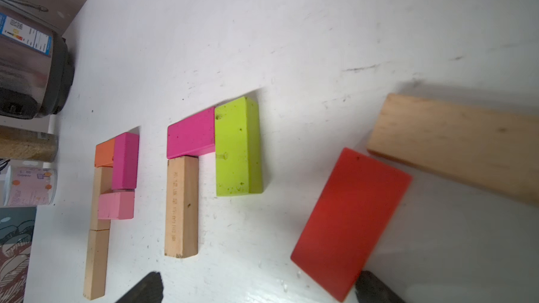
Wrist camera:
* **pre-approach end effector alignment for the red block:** Right by 4.0 centimetres, up by 2.7 centimetres
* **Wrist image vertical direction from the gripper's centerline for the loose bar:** Up
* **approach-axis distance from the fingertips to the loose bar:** 0.7 centimetres
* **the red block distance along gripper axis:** 0.9 centimetres
